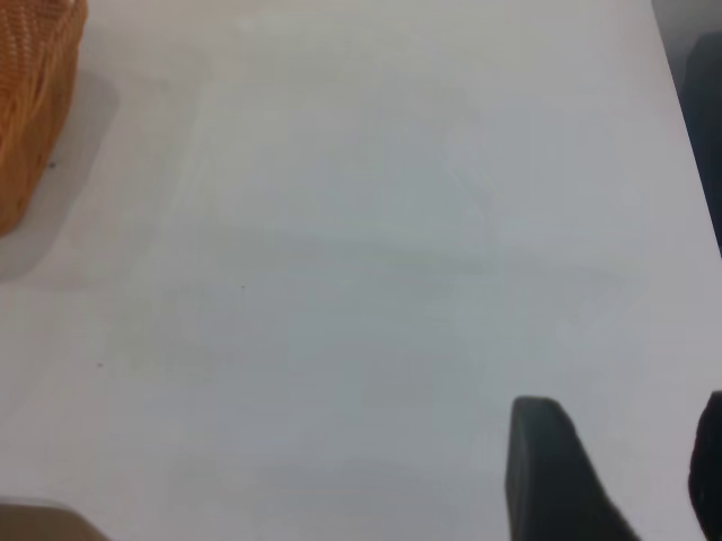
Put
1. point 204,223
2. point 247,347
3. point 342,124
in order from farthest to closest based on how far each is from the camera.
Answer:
point 342,124 > point 204,223 > point 247,347

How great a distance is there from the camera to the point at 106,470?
412 mm

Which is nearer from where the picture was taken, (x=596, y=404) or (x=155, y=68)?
(x=596, y=404)

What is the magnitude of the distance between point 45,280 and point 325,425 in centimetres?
21.6

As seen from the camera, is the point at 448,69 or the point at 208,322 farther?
the point at 448,69

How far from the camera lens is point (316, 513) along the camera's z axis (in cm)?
40.9

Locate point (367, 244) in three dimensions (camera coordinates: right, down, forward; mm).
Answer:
(9, -24, 510)

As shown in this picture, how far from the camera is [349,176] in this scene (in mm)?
541

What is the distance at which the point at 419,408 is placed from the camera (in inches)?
17.62

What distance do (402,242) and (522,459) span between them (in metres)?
0.411

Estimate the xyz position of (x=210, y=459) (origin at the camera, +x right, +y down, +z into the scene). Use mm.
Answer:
(-88, 112, 420)

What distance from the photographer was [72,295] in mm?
468

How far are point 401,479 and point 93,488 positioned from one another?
0.599ft

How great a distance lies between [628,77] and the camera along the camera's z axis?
2.050ft

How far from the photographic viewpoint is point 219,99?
57.0 cm

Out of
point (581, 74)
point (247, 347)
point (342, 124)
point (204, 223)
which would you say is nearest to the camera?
point (247, 347)

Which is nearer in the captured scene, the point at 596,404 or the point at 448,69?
the point at 596,404

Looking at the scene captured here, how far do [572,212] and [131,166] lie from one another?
343mm

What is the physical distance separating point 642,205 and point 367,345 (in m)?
0.257

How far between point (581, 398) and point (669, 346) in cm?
8.1

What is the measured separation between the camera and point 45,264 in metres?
0.479

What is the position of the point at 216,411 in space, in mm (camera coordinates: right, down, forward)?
(-88, 86, 435)

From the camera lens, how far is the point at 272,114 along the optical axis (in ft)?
1.859
